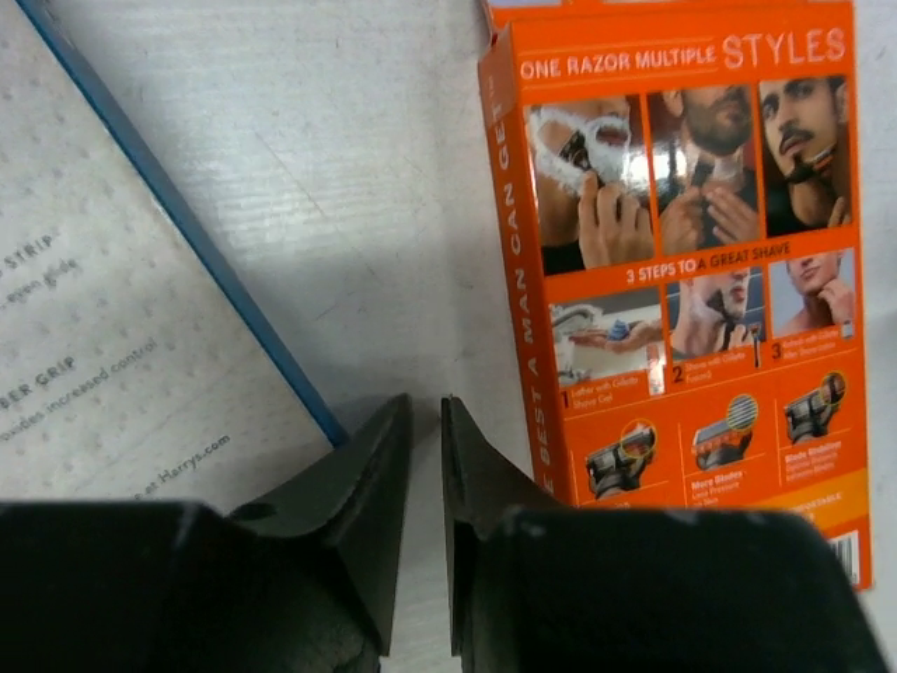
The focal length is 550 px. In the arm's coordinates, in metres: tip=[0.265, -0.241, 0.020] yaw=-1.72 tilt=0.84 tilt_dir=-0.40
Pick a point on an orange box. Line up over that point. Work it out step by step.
Orange box: at (674, 150)
Spot straight below the gripper: (424, 403)
Offset right in the picture ≈ 0.058 m
Offset up in the picture ≈ 0.066 m
Picture right, in the arm's axes = (cos(yaw), sin(yaw)) = (cos(-1.72), sin(-1.72)) = (-0.149, -0.989)
Picture up, in the arm's axes = (-sin(yaw), cos(yaw)) = (0.989, -0.149)
Move = offset right × picture right + offset up × picture up = 0.058 × (-0.149, -0.989) + 0.066 × (0.989, -0.149) = (0.057, -0.067) m
Target = tip + move = (0.265, -0.241) + (0.057, -0.067) = (0.322, -0.308) m
Distance to move = √(0.057² + (-0.067)²) = 0.088 m
Lined up to begin with (within 0.02 m)? 0.088 ≥ 0.02, so no
